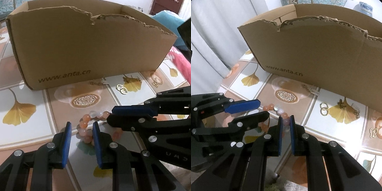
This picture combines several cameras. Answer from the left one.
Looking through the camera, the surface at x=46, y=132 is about 11 centimetres away.
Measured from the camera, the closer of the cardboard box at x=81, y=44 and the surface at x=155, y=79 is the cardboard box at x=81, y=44.
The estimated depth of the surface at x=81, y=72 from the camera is 14 centimetres.
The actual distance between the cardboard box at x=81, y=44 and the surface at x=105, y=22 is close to 3 centimetres.
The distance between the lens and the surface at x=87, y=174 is 9 centimetres.
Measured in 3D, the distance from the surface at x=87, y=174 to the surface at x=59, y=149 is 5 centimetres.
